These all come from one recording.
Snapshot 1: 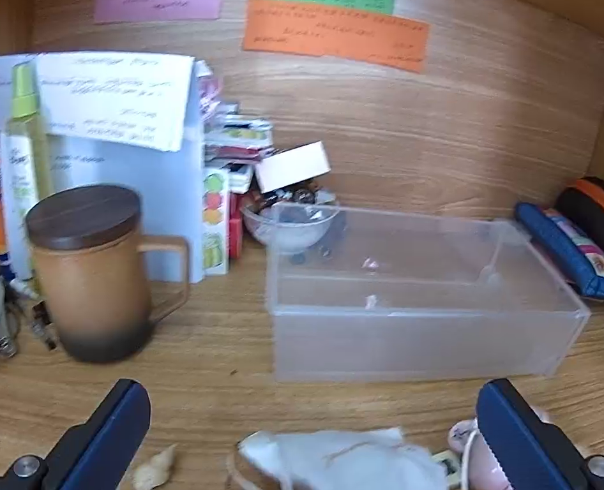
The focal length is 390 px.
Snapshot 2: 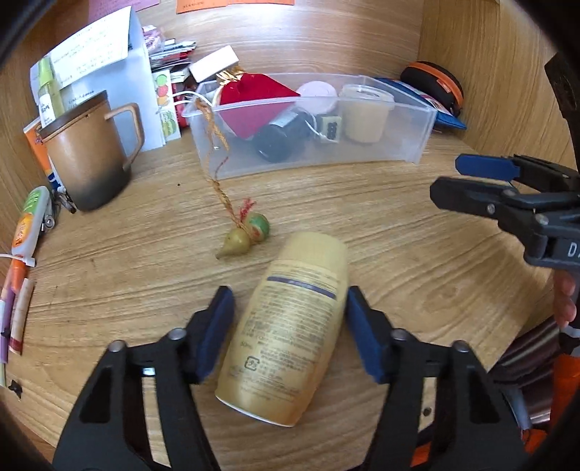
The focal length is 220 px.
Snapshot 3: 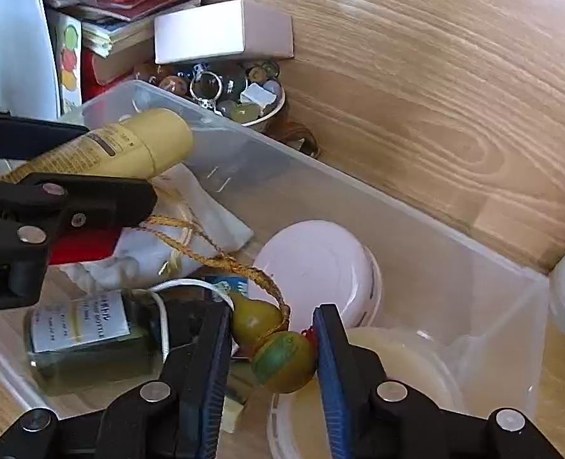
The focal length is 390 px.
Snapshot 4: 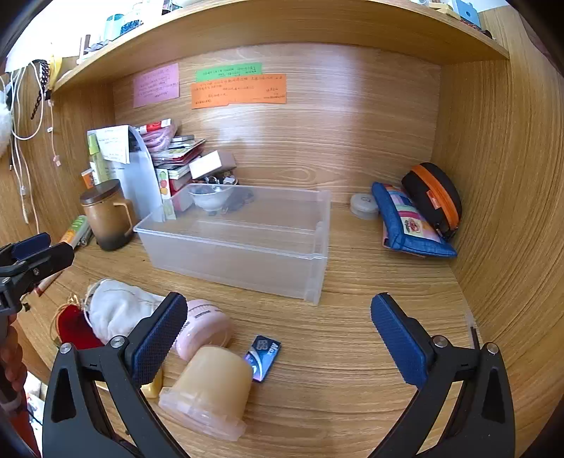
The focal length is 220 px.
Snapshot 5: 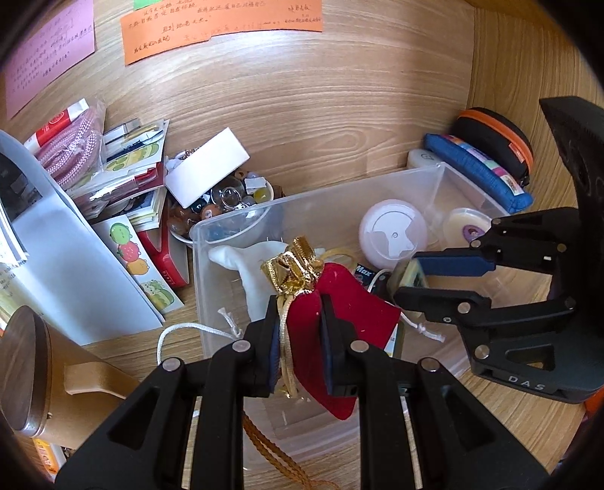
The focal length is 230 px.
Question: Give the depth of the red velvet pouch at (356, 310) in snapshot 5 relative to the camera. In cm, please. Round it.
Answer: 12 cm

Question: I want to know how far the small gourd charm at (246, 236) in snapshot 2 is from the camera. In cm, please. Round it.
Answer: 14 cm

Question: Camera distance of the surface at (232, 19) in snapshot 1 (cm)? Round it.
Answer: 38 cm

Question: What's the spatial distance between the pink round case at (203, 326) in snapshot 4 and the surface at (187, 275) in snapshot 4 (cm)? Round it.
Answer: 15 cm

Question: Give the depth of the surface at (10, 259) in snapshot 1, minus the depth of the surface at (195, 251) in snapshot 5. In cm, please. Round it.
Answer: 18 cm

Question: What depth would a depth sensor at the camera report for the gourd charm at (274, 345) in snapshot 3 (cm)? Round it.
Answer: 11 cm

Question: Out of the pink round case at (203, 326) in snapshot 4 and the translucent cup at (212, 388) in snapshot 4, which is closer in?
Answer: The translucent cup

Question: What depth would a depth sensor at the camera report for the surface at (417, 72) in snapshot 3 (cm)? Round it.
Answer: 24 cm

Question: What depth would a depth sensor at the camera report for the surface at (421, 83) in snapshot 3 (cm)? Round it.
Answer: 25 cm

